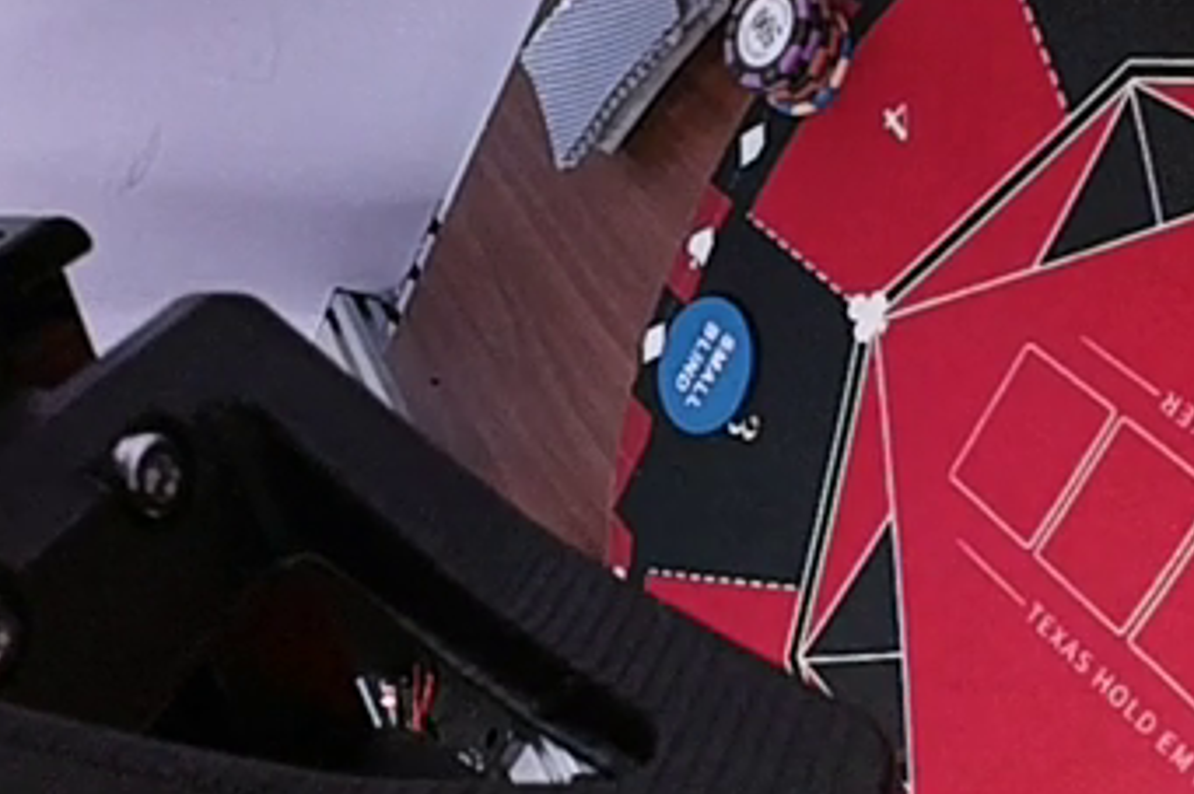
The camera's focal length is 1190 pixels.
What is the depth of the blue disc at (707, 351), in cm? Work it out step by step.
Real size ~ 4.7 cm
Opposite edges: (707, 299), (707, 431)
Size in pixels = 431 - 299 = 132 px
Depth = focal length * real size / size in pixels = 1190 * 4.7 / 132 = 42.4 cm
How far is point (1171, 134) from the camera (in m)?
0.290
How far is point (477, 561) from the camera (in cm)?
8.6
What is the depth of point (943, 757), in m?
0.305
